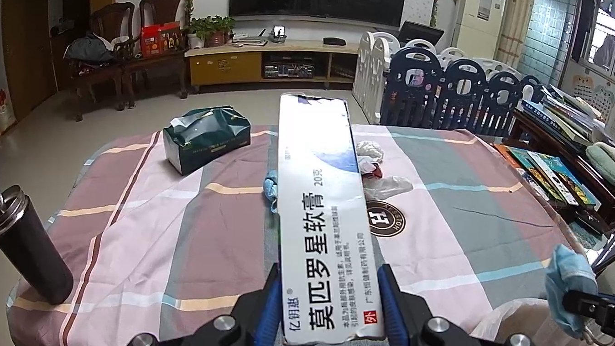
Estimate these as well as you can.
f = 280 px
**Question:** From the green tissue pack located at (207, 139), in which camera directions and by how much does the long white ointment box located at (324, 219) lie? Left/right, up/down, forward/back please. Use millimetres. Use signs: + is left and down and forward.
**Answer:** [-216, 119, -340]

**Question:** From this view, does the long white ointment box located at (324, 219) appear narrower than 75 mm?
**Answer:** Yes

